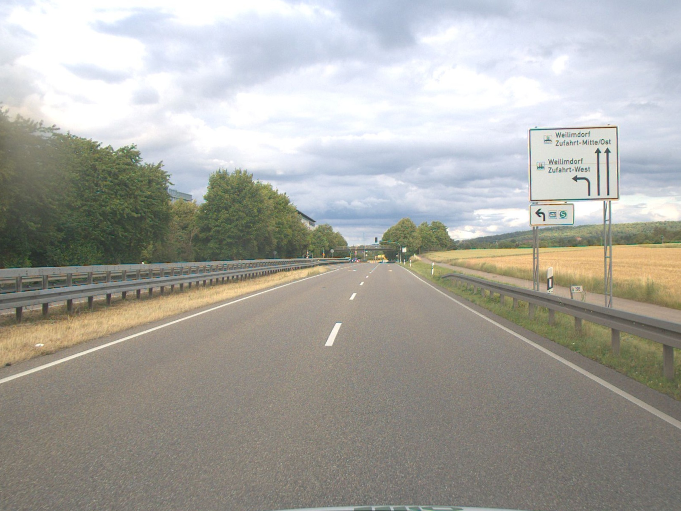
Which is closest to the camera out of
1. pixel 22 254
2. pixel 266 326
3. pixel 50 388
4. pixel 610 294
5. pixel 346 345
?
pixel 50 388

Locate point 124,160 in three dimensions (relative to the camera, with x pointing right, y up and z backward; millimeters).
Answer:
(-16448, 6939, -53300)

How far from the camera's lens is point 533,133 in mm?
19181

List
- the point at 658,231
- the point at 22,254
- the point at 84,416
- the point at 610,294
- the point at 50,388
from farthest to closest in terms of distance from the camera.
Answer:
the point at 22,254 > the point at 610,294 > the point at 658,231 > the point at 50,388 > the point at 84,416

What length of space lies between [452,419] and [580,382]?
2.55 metres

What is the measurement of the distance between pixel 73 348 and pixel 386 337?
5281mm

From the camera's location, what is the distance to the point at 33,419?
641 cm

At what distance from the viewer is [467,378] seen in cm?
845

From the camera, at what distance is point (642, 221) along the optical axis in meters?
18.6

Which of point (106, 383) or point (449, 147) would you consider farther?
point (449, 147)

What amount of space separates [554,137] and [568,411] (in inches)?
546

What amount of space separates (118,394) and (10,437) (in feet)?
5.59

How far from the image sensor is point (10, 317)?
56.1ft

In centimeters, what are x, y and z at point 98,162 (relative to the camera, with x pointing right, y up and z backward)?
(-1815, 667, -5239)

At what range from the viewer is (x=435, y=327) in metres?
14.3

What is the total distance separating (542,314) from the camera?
16.9m

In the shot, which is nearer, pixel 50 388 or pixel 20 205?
pixel 50 388

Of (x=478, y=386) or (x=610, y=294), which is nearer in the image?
(x=478, y=386)

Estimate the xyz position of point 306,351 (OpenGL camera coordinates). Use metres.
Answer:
(-0.54, -1.44, -10.89)

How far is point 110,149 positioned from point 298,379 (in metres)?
49.1

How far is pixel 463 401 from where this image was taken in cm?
716

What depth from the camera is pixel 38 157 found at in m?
40.1

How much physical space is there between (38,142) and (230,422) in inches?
1496
